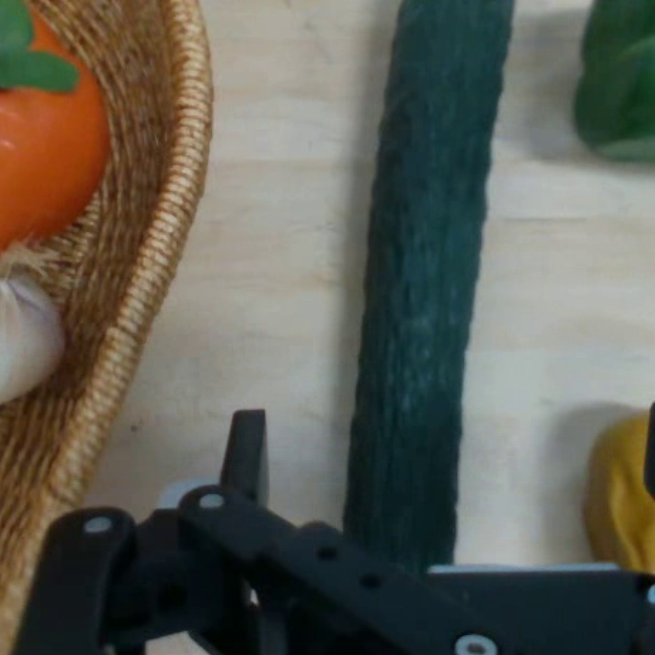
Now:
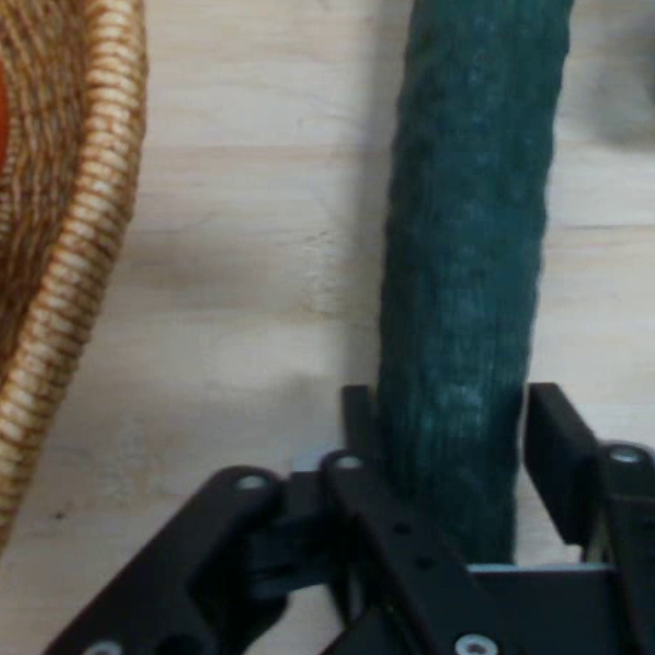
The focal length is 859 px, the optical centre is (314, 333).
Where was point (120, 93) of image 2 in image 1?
[198, 112]
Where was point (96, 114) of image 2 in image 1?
[182, 125]
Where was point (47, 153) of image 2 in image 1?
[127, 163]
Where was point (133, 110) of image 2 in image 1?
[206, 122]
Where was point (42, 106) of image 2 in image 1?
[123, 130]
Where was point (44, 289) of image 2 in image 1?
[149, 237]
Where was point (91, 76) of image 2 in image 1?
[179, 101]
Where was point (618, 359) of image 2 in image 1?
[547, 316]
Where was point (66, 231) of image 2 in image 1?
[163, 200]
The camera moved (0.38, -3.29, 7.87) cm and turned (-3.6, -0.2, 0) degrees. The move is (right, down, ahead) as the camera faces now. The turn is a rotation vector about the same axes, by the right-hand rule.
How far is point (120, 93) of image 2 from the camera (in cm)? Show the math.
Same point in image 1: (198, 112)
Lens distortion: small
Corrected for the turn = (198, 112) rotated by (3.6, 0.2, 0) degrees = (199, 54)
Shift in x = 199 - 120 = 79 px
Pixels from centre = 199 - 314 = -115 px
Depth = (focal length * move right - pixels from centre * move ahead) / shift = (859 * 0.38 - (-115) * 7.87) / 79 = (326.42 - (-905.05)) / 79 = 1231.47 / 79 = 15.6 cm
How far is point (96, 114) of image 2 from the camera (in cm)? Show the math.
Same point in image 1: (182, 125)
Lens distortion: small
Corrected for the turn = (182, 125) rotated by (3.6, 0.2, 0) degrees = (183, 67)
Shift in x = 183 - 96 = 87 px
Pixels from centre = 183 - 314 = -131 px
Depth = (focal length * move right - pixels from centre * move ahead) / shift = (859 * 0.38 - (-131) * 7.87) / 87 = (326.42 - (-1030.97)) / 87 = 1357.39 / 87 = 15.6 cm
